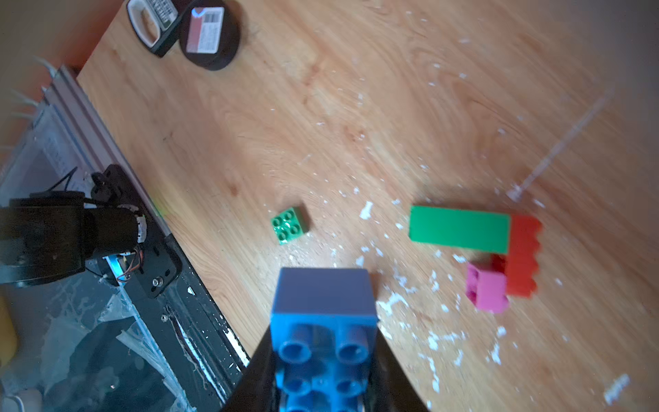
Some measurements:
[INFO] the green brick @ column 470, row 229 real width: 1.2 inches
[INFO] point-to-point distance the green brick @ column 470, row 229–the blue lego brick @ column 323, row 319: 7.4 inches
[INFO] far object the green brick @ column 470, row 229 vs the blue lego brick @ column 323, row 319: The green brick
